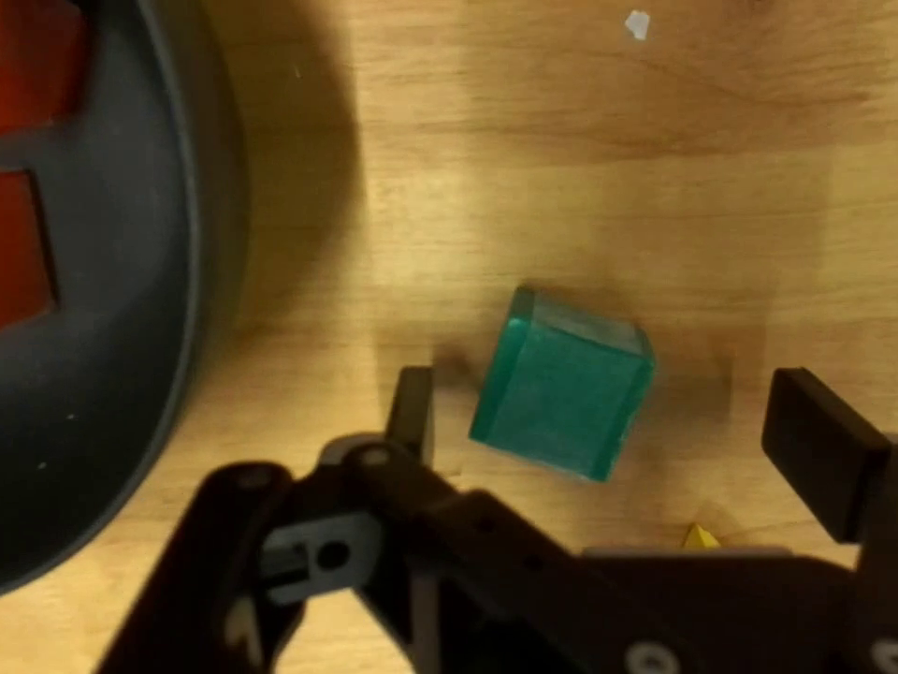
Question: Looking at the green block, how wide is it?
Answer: about 1.3 inches

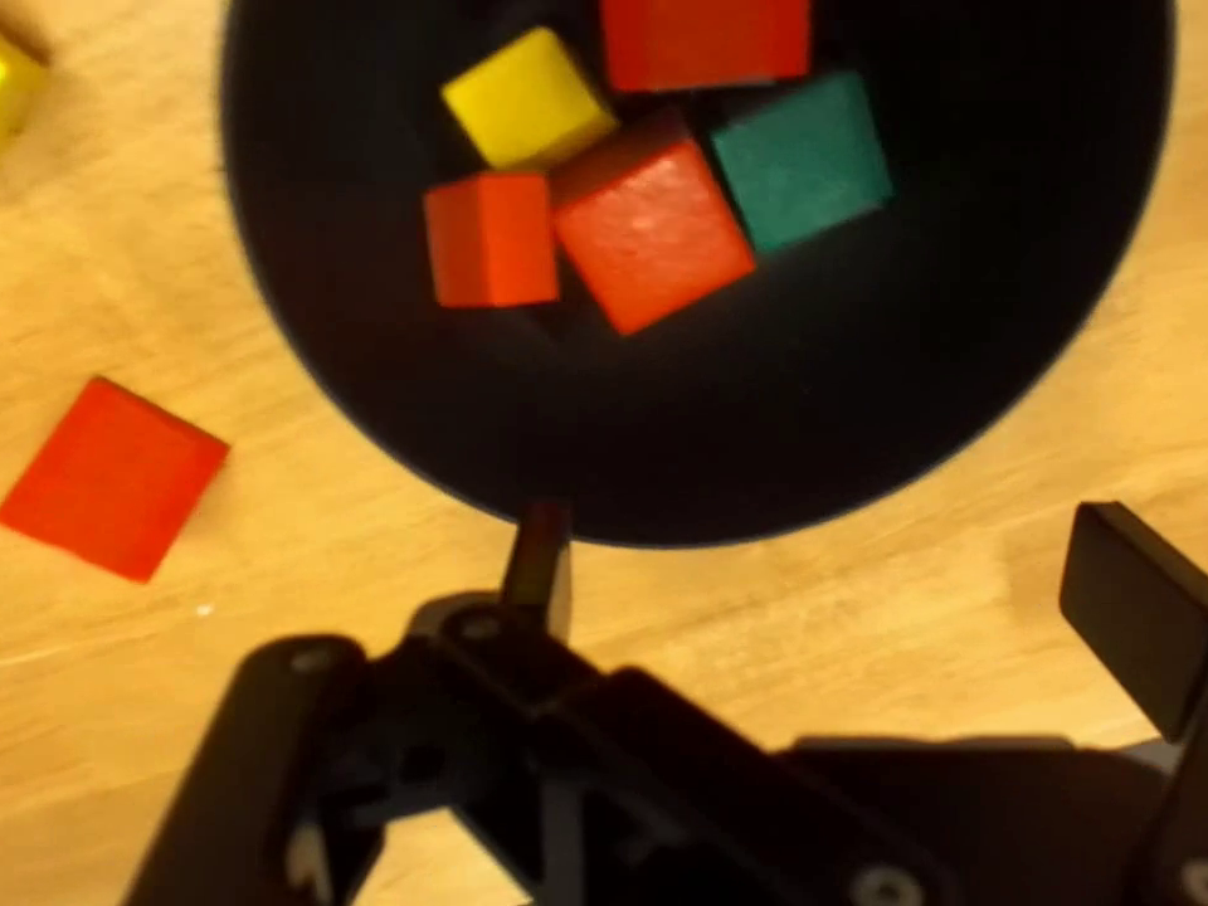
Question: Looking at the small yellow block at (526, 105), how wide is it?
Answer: about 1.1 inches

